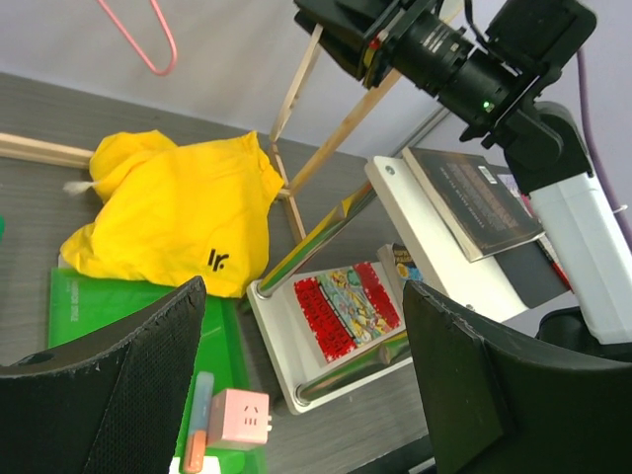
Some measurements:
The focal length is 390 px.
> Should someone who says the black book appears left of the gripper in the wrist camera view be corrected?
yes
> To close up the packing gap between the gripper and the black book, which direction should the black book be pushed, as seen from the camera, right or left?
left
